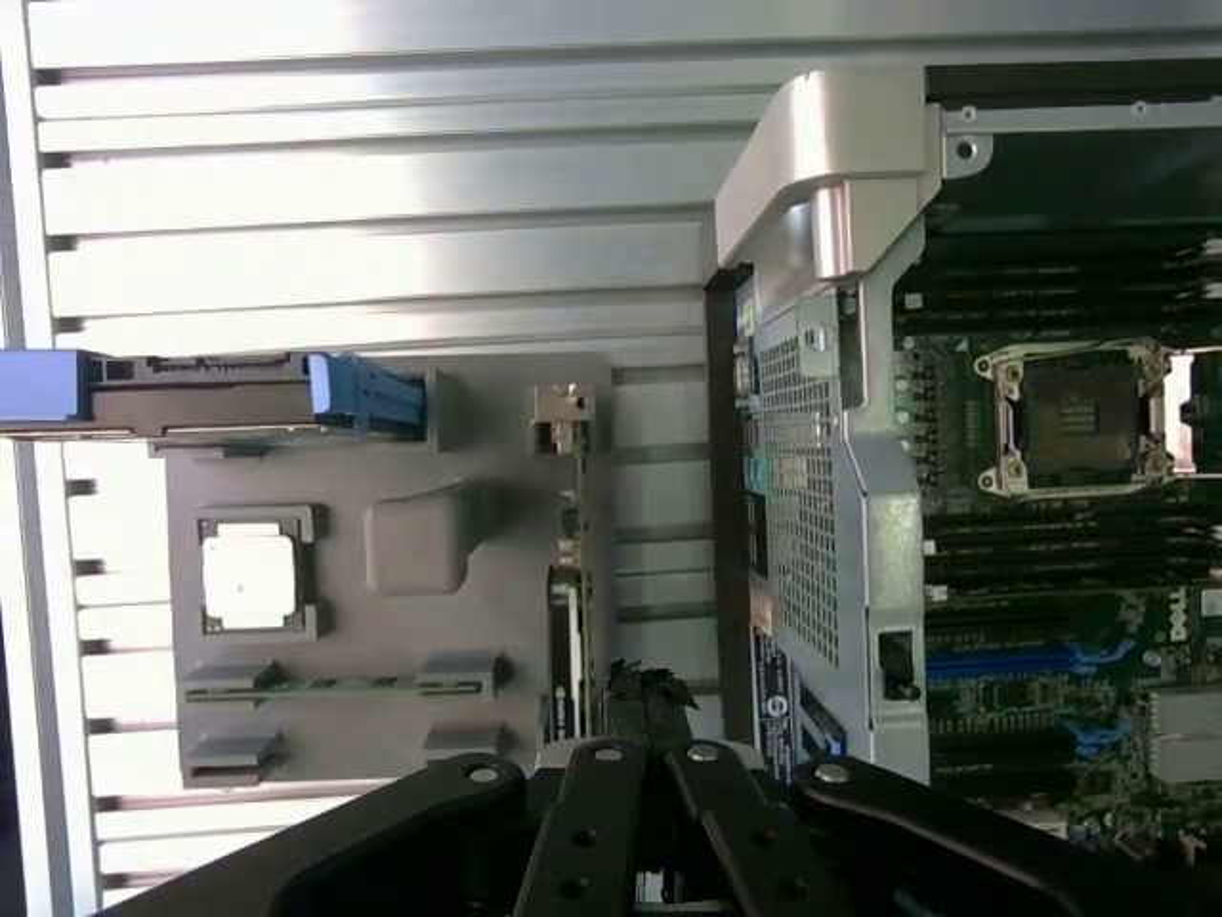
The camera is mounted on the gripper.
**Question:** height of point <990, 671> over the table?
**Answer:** 18 millimetres

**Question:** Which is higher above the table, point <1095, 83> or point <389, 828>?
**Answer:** point <389, 828>

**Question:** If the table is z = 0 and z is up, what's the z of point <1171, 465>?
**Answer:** 22 millimetres

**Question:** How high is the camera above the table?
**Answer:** 376 millimetres

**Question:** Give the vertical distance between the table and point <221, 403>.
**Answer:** 157 millimetres

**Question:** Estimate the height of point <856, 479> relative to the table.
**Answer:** 163 millimetres

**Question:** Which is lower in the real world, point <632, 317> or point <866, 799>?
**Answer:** point <632, 317>

